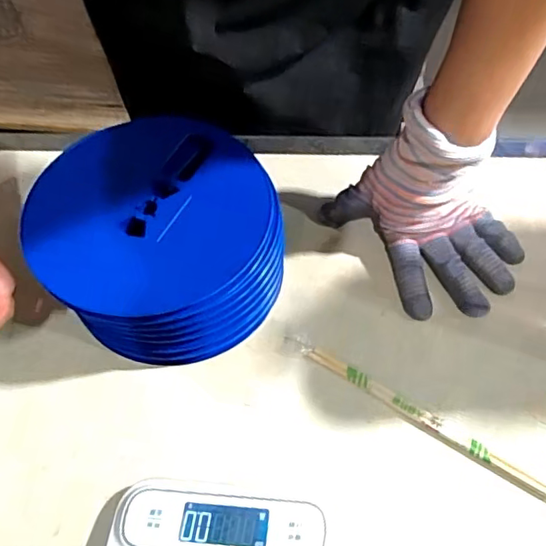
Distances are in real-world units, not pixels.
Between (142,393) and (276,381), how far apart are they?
101 mm

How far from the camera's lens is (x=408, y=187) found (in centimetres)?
41.5

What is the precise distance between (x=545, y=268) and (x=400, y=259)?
0.409 ft

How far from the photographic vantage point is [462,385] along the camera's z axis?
0.386 meters

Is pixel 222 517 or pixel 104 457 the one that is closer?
pixel 222 517

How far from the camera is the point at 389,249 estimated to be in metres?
0.449

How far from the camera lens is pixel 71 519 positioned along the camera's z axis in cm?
34.5

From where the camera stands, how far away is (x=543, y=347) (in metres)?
0.409

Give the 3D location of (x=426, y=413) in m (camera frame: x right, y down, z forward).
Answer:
(0.112, 0.104, 0.371)

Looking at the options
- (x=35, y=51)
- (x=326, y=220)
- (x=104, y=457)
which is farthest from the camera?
(x=35, y=51)

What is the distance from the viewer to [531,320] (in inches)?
16.61

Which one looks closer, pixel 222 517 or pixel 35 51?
pixel 222 517

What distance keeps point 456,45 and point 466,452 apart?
272 mm

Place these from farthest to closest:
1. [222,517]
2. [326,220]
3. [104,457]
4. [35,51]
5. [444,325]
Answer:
[35,51], [326,220], [444,325], [104,457], [222,517]

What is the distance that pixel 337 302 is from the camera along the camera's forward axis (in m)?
0.435

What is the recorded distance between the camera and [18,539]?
34.0 cm

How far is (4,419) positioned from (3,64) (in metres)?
0.862

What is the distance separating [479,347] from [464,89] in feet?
0.609

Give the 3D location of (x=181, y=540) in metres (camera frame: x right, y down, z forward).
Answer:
(-0.058, 0.173, 0.319)

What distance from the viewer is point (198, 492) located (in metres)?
0.342

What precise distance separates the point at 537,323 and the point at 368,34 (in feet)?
1.112

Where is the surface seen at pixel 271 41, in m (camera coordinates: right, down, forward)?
(0.001, -0.206, 0.522)

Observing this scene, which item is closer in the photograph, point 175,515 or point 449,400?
point 175,515
